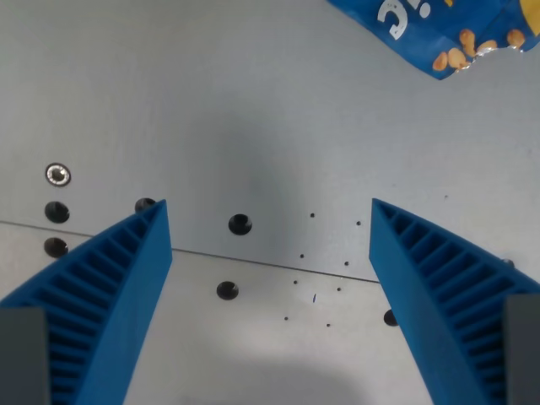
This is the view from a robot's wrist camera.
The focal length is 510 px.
| distance from camera to the point at [448, 225] | 39.0 centimetres |
| depth to the point at [175, 303] | 41.9 centimetres |
| the grey metal table at pixel [253, 102] depth (from camera) | 34.7 centimetres |
| pixel of the blue bag | [430, 35] |
